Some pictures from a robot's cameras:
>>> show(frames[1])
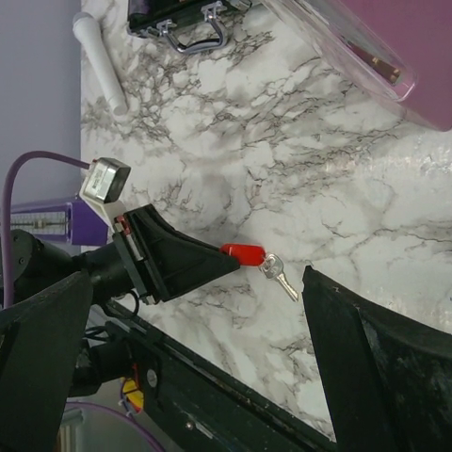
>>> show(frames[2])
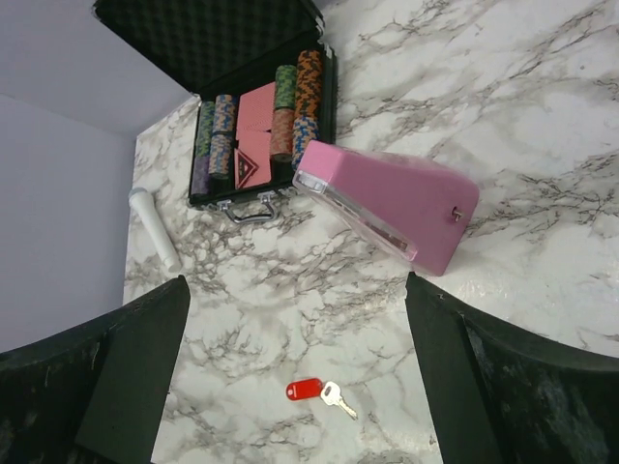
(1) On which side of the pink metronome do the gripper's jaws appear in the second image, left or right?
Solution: Left
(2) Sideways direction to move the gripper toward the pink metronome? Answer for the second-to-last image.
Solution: Right
